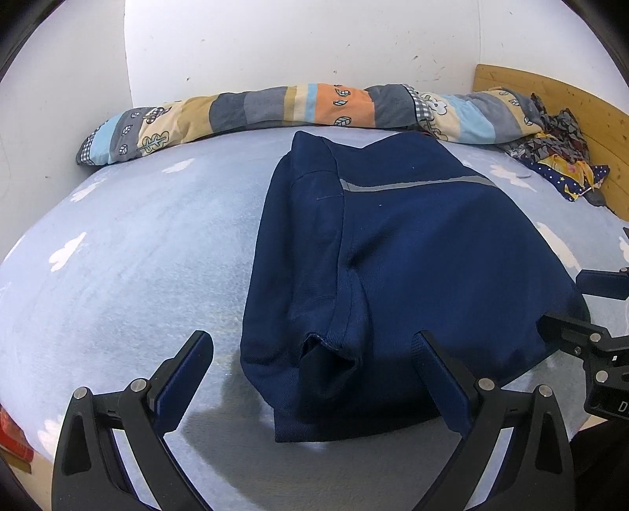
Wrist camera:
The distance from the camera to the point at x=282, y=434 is nine centimetres.
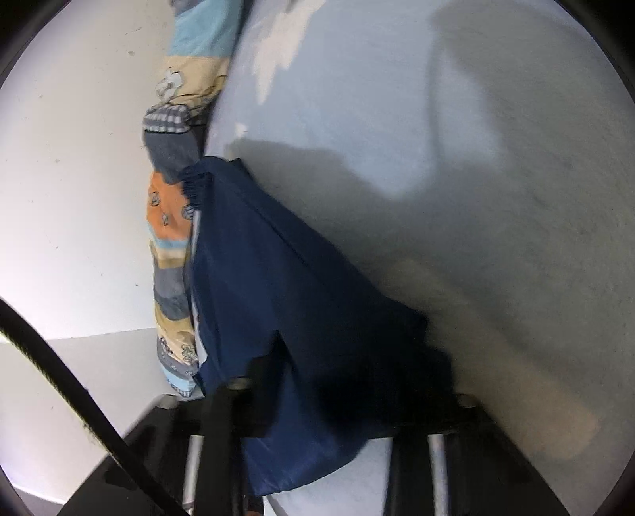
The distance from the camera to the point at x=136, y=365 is one hundred six centimetres.
